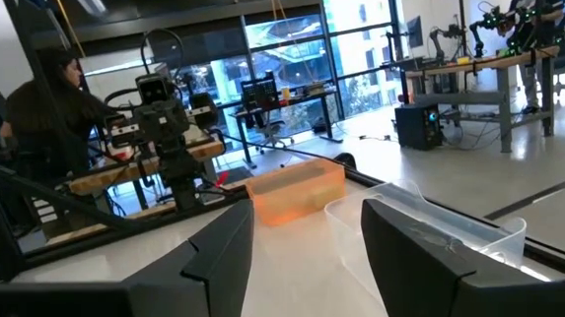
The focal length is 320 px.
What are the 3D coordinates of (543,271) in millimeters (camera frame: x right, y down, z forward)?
(282, 122, 339)

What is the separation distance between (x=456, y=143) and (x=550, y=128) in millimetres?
862

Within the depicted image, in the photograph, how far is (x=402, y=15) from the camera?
15.019 ft

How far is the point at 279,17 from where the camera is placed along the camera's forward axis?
189.30 inches

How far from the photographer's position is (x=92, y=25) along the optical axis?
4.532 m

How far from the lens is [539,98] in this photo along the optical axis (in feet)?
11.039

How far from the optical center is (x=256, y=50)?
4.824 m

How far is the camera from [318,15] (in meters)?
4.872

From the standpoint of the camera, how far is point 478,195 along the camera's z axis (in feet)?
7.651

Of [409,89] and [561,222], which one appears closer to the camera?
[561,222]

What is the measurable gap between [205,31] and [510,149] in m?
4.126

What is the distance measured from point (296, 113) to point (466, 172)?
2.708 m

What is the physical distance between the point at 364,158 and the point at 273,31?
95.39 inches

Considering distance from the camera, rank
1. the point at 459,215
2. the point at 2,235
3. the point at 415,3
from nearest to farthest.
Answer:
the point at 459,215, the point at 2,235, the point at 415,3

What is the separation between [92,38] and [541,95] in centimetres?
563.3

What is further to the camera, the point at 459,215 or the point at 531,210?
the point at 531,210

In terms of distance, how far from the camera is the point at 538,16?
286.1cm

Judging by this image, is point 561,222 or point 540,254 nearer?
point 540,254

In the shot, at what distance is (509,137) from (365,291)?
344.0cm

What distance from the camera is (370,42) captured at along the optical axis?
494.8 cm

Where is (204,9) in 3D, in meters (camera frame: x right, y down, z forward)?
(-1.138, -2.179, 4.700)

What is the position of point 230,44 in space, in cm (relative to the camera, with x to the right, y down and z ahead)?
(-77.9, -169.4, 480.0)

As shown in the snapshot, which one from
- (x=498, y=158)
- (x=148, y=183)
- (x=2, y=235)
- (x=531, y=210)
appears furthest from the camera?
(x=498, y=158)
